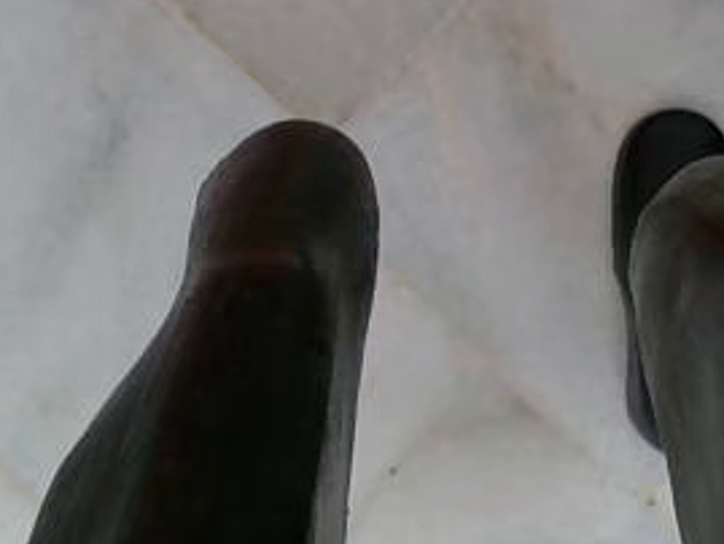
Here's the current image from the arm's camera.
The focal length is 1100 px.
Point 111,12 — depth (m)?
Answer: 0.667m
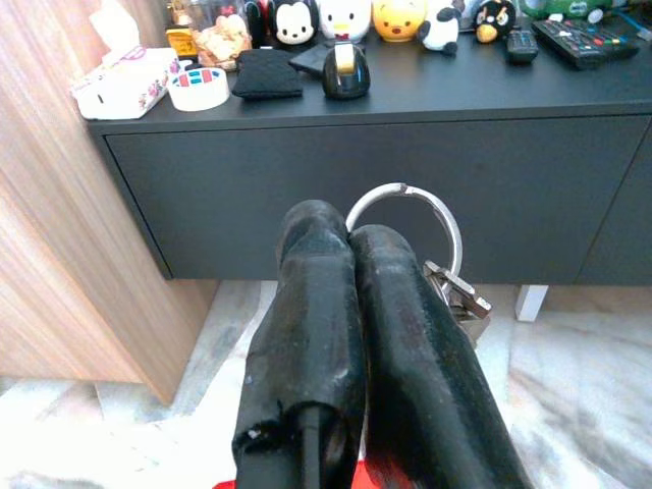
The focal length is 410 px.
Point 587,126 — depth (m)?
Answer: 0.546m
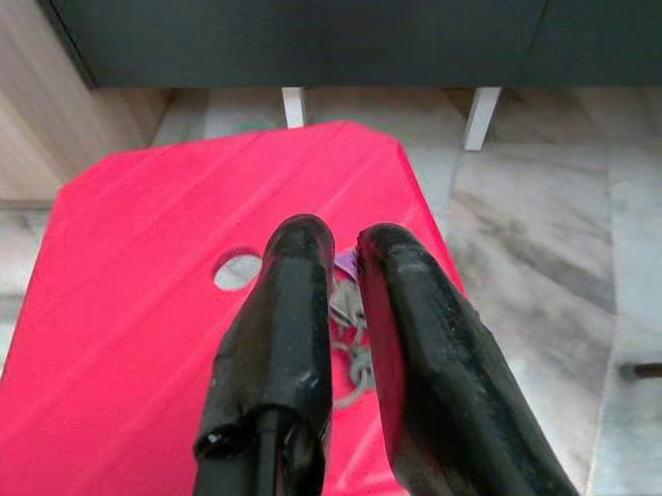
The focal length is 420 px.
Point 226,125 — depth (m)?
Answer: 1.086m
